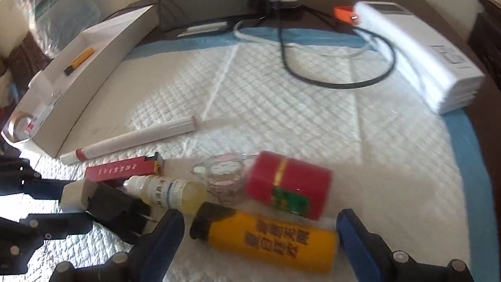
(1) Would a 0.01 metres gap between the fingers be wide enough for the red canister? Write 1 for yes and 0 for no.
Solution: 0
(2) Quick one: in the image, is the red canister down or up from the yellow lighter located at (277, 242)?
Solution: up
